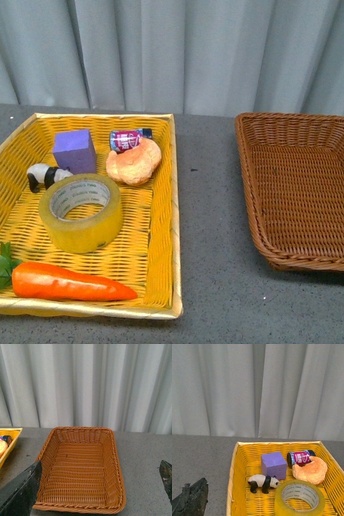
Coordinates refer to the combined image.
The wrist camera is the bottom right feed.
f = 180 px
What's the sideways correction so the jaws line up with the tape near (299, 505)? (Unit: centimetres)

From here, 7.9cm right.

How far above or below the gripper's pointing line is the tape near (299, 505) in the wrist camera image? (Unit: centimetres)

Roughly 26.2cm down.

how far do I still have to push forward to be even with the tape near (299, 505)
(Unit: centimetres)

Approx. 23.0cm.

